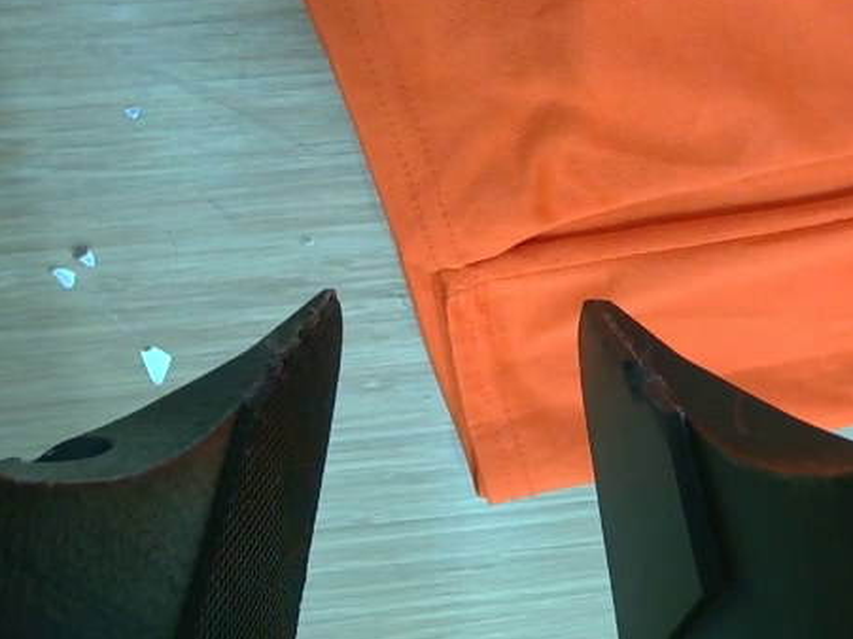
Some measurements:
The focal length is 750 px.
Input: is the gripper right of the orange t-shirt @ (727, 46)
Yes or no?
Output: no
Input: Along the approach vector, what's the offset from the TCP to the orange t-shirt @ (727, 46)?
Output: 3.3 in
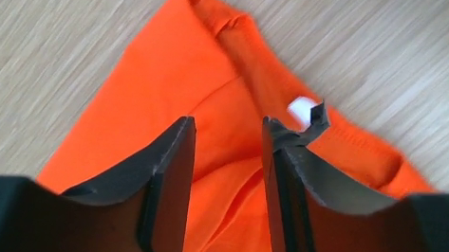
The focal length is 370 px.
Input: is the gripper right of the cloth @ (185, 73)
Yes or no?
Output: yes
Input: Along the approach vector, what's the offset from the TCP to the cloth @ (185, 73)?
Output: 4.0 in
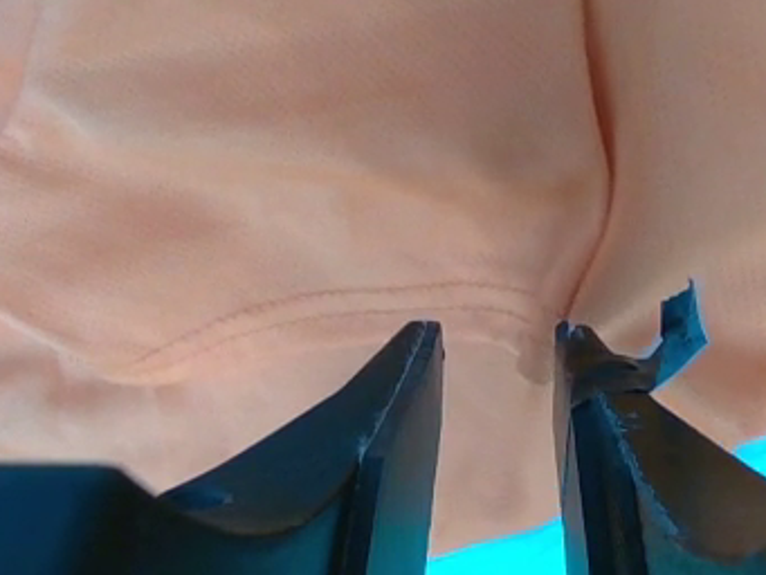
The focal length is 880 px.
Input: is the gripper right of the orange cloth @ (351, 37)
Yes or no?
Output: yes
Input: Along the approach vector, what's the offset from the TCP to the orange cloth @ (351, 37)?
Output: 2.1 in
